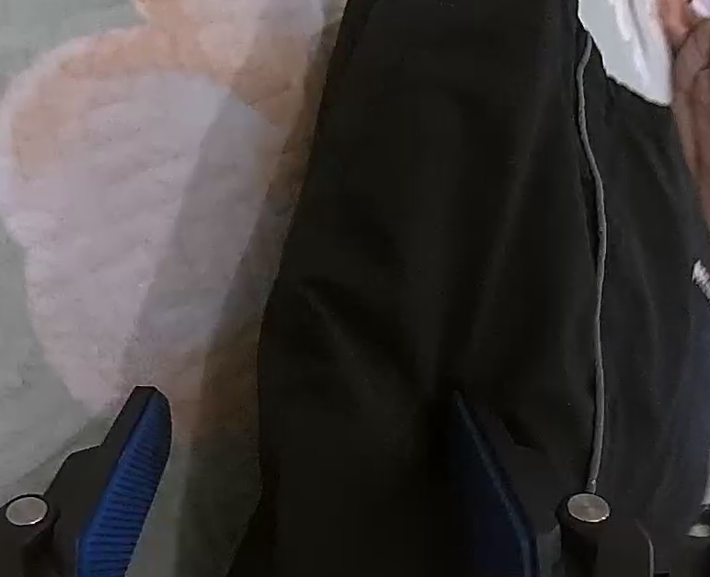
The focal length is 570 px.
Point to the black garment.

(x=445, y=209)

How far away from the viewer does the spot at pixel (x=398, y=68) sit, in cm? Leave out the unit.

13.3

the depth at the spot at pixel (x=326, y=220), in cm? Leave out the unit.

13.1

